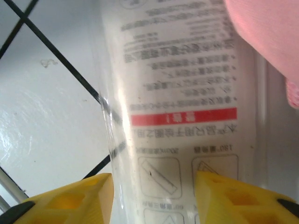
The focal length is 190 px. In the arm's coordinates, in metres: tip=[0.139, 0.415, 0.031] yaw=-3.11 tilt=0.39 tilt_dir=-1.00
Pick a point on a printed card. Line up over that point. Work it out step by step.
Printed card: pixel (182, 93)
Where the gripper would land: (153, 182)
Gap right in the image: about 0.014 m
Gap up in the image: about 0.045 m
Image right, in the arm's axes = (cos(yaw), sin(yaw)) = (cos(-3.11), sin(-3.11)) = (-1.000, -0.032)
Image up, in the arm's axes = (-sin(yaw), cos(yaw)) = (0.032, -1.000)
Move = gap right * image right + gap up * image up = 0.014 * (-1.000, -0.032) + 0.045 * (0.032, -1.000) = (-0.013, -0.045) m
New position = tip + move = (0.139, 0.415) + (-0.013, -0.045) = (0.126, 0.370) m
Length of the move = sqrt((-0.013)^2 + (-0.045)^2) = 0.047 m
Lined up already (within 0.02 m)? 0.047 >= 0.02, so no
